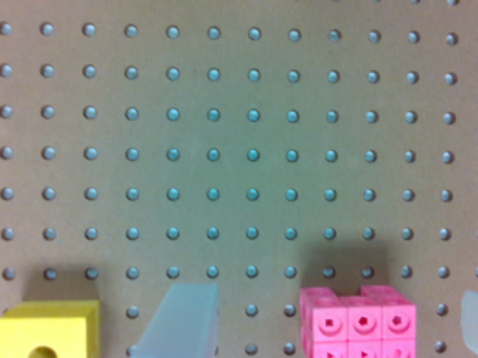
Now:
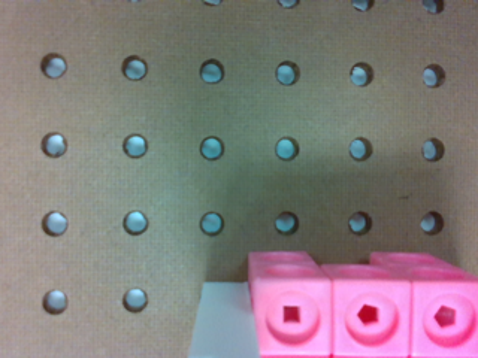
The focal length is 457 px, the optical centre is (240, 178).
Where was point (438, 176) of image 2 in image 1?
[410, 248]
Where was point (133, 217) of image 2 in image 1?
[250, 267]
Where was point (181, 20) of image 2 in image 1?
[276, 169]
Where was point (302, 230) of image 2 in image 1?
[337, 276]
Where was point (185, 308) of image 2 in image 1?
[276, 315]
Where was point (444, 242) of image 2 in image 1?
[413, 282]
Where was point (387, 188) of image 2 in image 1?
[382, 254]
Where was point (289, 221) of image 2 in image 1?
[330, 271]
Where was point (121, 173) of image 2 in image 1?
[245, 247]
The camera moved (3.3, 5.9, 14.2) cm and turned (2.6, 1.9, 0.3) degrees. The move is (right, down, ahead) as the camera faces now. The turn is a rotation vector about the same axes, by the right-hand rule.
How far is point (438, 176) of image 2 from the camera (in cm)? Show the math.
In image 1: (410, 248)
Lens distortion: small
Without the rotation = (410, 248) rotated by (-2.6, -1.9, -0.3) degrees = (395, 268)
Shift in y = 268 - 176 = 92 px
Pixels from centre = 268 - 178 = 90 px
Depth = (focal length · move down - pixels from centre · move ahead) / shift = (457 · 5.9 - 90 · 14.2) / 92 = (2696.3 - 1278) / 92 = 1418.3 / 92 = 15.4 cm
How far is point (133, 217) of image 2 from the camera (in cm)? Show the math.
In image 1: (250, 267)
Lens distortion: small
Without the rotation = (250, 267) rotated by (-2.6, -1.9, -0.3) degrees = (235, 289)
Shift in x = 235 - 133 = 102 px
Pixels from centre = 235 - 240 = -5 px
Depth = (focal length · move right - pixels from centre · move ahead) / shift = (457 · 3.3 - (-5) · 14.2) / 102 = (1508.1 - (-71)) / 102 = 1579.1 / 102 = 15.5 cm
